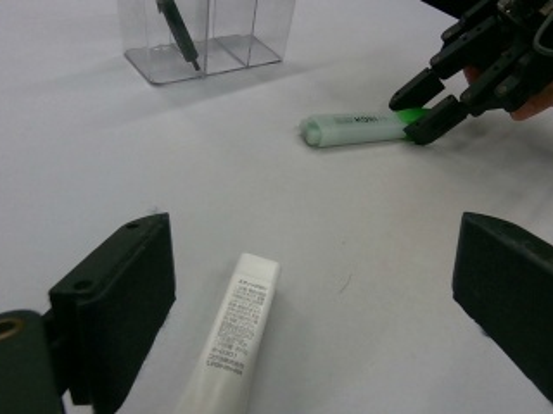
Question: Compare point (190,92) with point (82,395): which one is closer to the camera?
Answer: Point (82,395)

Question: Compare point (470,364) with point (469,197): which one is closer to the camera?
Answer: Point (470,364)

Question: Compare point (97,138) with point (488,149): which one is closer to the camera?
Answer: Point (97,138)

